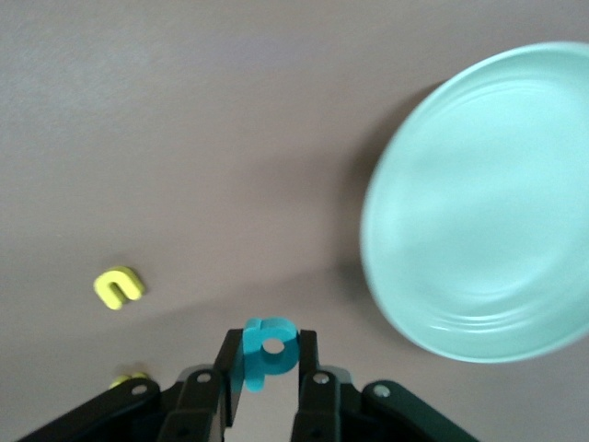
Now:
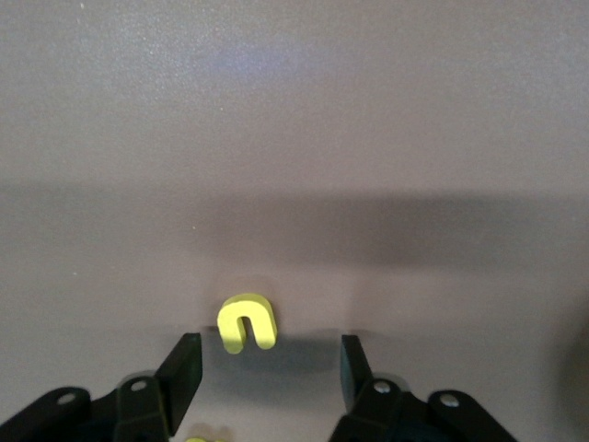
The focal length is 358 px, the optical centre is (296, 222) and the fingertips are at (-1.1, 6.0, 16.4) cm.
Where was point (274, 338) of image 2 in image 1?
[140, 292]
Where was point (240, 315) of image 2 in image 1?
[109, 281]
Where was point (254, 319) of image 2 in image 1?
[121, 283]
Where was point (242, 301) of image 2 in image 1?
[108, 272]
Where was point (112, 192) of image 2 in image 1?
out of view
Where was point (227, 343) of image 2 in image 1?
[107, 301]
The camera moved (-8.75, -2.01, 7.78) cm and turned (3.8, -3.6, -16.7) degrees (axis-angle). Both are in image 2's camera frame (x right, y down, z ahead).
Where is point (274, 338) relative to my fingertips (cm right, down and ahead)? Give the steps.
Match in image 1: (140, 292)
Lens distortion: small
Without the rotation = (140, 292) rotated by (-3.8, 3.6, 16.7) degrees = (148, 270)
Shift in x = 148 - 274 = -126 px
Pixels from centre = 148 - 296 = -148 px
Depth = (focal length × move right - pixels from centre × move ahead) / shift = (358 × (-8.75) - (-148) × 7.78) / (-126) = (-3132.5 - (-1151.44)) / (-126) = -1981.06 / (-126) = 15.7 cm
Right of the camera = (x - centre x) × depth / focal length = (274 - 296) × 15.7 / 358 = -1.0 cm
Down from the camera = (y - centre y) × depth / focal length = (338 - 222) × 15.7 / 358 = 5.1 cm
From the fingertips = (right, down, depth) - fingertips = (-1.0, 5.1, 15.7) - (-1.1, 6.0, 16.4) = (0.1, -0.9, -0.7) cm
If I closed now, would that point be between the fingertips? yes
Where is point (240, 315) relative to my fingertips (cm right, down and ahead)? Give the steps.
Match in image 1: (109, 281)
Lens distortion: small
Without the rotation = (109, 281) rotated by (-3.8, 3.6, 16.7) degrees = (123, 251)
Shift in x = 123 - 240 = -117 px
Pixels from centre = 123 - 296 = -173 px
Depth = (focal length × move right - pixels from centre × move ahead) / shift = (358 × (-8.75) - (-173) × 7.78) / (-117) = (-3132.5 - (-1345.94)) / (-117) = -1786.56 / (-117) = 15.3 cm
Right of the camera = (x - centre x) × depth / focal length = (240 - 296) × 15.3 / 358 = -2.4 cm
Down from the camera = (y - centre y) × depth / focal length = (315 - 222) × 15.3 / 358 = 4.0 cm
From the fingertips = (right, down, depth) - fingertips = (-2.4, 4.0, 15.3) - (-1.1, 6.0, 16.4) = (-1.3, -2.0, -1.1) cm
If I closed now, would that point be between the fingertips? no
